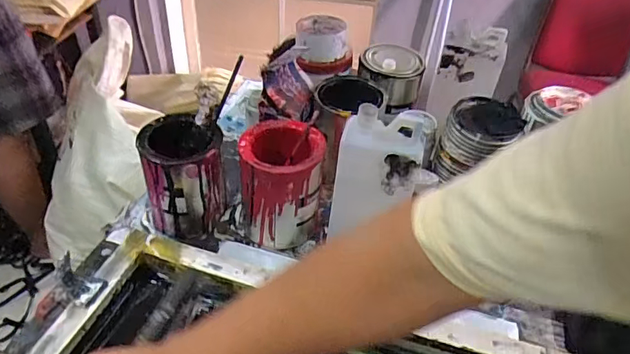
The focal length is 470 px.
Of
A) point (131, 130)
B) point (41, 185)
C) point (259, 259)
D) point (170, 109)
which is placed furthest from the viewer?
point (170, 109)

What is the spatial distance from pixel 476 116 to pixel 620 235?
502mm

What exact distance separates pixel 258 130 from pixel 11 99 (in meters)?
0.92

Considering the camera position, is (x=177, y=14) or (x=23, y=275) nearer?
(x=23, y=275)

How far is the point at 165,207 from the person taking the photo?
2.102 feet

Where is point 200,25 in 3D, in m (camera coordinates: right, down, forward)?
(-0.523, -0.697, 2.177)

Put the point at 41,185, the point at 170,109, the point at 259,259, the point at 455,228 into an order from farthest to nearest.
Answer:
the point at 170,109 → the point at 41,185 → the point at 259,259 → the point at 455,228

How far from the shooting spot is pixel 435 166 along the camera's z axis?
0.77 m

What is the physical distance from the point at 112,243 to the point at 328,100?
37.4 centimetres

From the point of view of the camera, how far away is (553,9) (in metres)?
1.81

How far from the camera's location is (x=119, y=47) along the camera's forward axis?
1.39 m

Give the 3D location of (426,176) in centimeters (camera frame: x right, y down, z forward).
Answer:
(14.7, 0.0, 62.5)

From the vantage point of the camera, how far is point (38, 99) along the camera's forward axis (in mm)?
1291

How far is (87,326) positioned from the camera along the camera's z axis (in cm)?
53.5

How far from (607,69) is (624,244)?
86.93 inches

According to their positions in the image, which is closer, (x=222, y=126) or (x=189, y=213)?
(x=189, y=213)

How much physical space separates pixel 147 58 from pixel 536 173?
2.17 meters

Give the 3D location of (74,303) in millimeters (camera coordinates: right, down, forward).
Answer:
(-276, 145, 544)

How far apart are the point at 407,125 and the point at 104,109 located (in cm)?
95.5

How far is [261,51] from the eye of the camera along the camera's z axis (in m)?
2.22

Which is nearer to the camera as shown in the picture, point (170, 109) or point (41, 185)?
point (41, 185)

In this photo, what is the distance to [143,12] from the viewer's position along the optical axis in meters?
2.04

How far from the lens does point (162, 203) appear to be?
25.12 inches
